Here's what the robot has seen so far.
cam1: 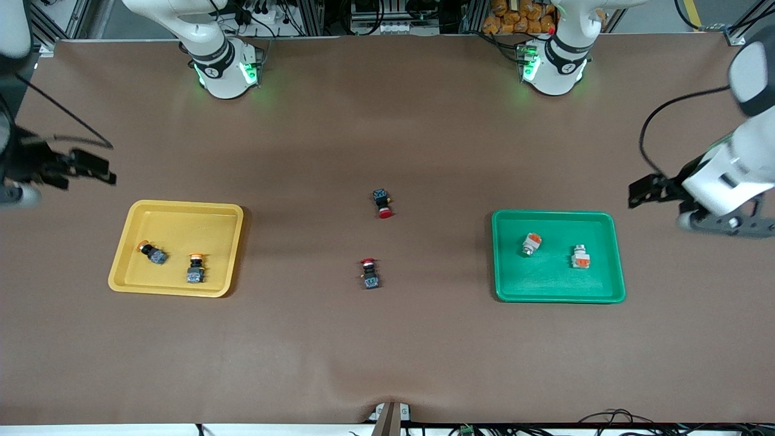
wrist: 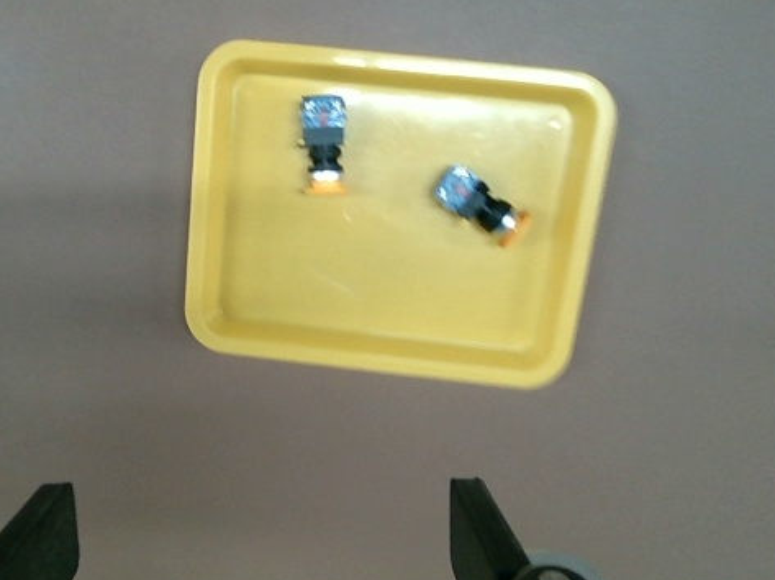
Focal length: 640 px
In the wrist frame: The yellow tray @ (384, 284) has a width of 0.33 meters.
